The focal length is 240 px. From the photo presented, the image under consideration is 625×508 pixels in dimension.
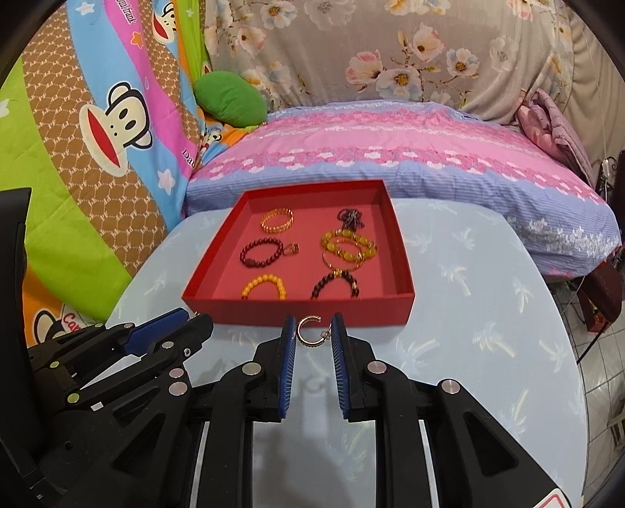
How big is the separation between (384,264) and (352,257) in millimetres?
42

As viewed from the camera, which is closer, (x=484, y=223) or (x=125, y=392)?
(x=125, y=392)

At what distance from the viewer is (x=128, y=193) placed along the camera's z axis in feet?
1.150

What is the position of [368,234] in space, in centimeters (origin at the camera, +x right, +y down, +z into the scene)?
(8.0, -4.2, 34.2)

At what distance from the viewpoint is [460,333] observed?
0.209 m

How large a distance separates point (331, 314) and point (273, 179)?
0.344 meters

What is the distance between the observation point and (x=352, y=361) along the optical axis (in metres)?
0.084

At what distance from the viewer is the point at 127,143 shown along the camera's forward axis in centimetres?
33.6

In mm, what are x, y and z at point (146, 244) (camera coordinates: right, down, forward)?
(-329, -37, 395)

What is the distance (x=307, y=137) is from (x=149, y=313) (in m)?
0.594

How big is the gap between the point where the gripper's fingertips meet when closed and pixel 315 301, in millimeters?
81

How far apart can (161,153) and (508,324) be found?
0.697m

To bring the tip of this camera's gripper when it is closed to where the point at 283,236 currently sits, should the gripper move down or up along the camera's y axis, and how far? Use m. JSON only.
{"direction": "up", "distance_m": 0.077}

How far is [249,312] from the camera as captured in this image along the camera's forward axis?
236 millimetres

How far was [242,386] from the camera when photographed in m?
0.068

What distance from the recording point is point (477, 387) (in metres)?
0.165

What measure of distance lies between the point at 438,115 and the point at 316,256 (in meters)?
0.883

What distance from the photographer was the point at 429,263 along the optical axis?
28.4 centimetres

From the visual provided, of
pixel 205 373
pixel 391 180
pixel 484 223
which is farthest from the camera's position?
pixel 391 180

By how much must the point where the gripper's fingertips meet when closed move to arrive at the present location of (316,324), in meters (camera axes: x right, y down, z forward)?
(0.002, 0.026, 0.110)

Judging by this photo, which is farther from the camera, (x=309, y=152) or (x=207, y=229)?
(x=309, y=152)

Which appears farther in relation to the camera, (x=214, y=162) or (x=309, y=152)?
(x=214, y=162)

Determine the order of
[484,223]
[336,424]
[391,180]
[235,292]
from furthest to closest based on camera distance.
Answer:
[391,180]
[484,223]
[235,292]
[336,424]

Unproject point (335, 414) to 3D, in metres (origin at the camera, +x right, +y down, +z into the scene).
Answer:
(0.019, 0.129, 0.179)

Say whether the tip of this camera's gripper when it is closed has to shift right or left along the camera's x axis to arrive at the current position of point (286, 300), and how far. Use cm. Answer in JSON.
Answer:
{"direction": "left", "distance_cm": 2.6}

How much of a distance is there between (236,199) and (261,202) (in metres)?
0.119

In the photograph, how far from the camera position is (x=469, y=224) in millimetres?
327
